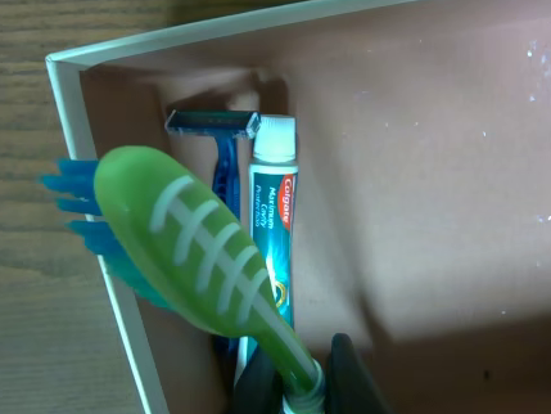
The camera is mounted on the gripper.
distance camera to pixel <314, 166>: 19.4 centimeters
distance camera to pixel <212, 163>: 19.3 centimeters
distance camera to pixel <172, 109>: 18.8 centimeters
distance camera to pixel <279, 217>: 17.5 centimeters
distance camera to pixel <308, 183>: 19.6 centimeters
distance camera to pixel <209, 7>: 18.0 centimeters
